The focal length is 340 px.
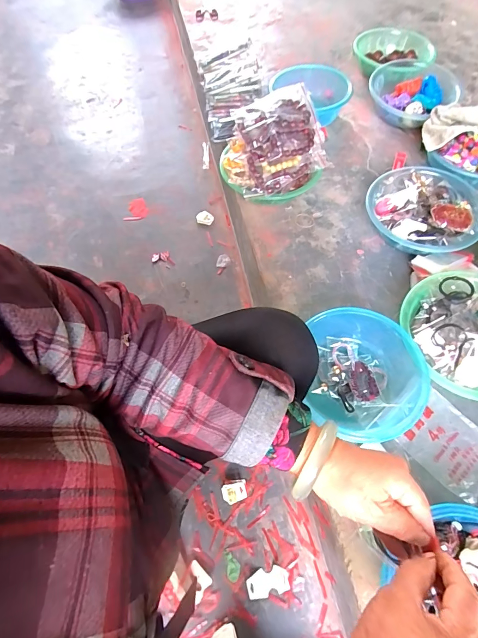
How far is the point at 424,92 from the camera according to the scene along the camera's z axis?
93.0 centimetres

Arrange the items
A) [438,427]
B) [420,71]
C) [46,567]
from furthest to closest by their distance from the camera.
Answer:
1. [420,71]
2. [438,427]
3. [46,567]

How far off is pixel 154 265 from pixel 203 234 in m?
0.179

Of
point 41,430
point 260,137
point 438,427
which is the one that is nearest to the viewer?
point 41,430

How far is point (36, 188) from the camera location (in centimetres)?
117.3

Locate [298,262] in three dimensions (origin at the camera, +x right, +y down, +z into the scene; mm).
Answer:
(130, -124, 753)

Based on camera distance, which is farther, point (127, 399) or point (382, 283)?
point (382, 283)

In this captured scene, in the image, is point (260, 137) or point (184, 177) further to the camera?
point (184, 177)

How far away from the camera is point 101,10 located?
1722 mm

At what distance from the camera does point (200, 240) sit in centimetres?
102.1

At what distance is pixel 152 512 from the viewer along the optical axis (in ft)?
1.119

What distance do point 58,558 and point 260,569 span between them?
59.7cm

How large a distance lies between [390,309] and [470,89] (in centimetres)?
84.3

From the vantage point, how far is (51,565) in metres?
0.177

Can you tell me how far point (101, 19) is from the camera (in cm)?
173.9

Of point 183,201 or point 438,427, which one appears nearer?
point 438,427

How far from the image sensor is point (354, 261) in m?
0.751

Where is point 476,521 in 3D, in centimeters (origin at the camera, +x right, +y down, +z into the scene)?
(32.4, 27.6, 46.8)

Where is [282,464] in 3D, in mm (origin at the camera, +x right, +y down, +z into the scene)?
(37, 123, 292)

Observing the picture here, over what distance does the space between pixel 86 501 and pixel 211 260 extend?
824mm

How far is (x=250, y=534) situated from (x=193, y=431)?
1.625 feet

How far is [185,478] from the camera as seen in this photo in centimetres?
41.2

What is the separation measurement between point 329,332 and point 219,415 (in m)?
0.400
